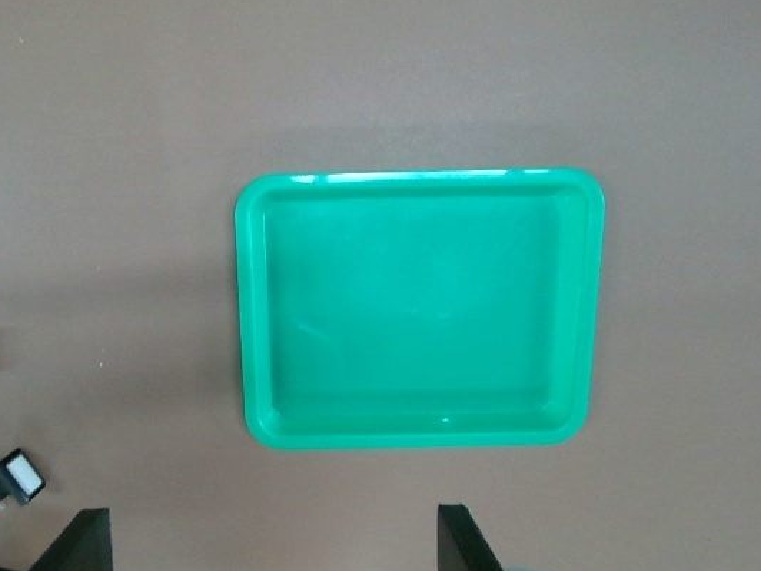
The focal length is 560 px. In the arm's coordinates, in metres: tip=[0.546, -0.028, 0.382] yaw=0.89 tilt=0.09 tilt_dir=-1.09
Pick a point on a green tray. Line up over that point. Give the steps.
Green tray: at (419, 304)
Spot straight below the gripper: (309, 299)
Offset right in the image: about 0.107 m
Offset up in the image: about -0.005 m
Image right, in the arm's axes = (cos(yaw), sin(yaw)) = (cos(0.89), sin(0.89)) = (0.629, 0.777)
Image up, in the arm's axes = (-sin(yaw), cos(yaw)) = (-0.777, 0.629)
Move = offset right * image right + offset up * image up = 0.107 * (0.629, 0.777) + (-0.005) * (-0.777, 0.629) = (0.071, 0.080) m
Target = tip + move = (0.546, -0.028) + (0.071, 0.080) = (0.617, 0.052) m
Length of the move = sqrt(0.071^2 + 0.080^2) = 0.107 m
Lined up before the move (within 0.02 m)? 0.107 >= 0.02, so no
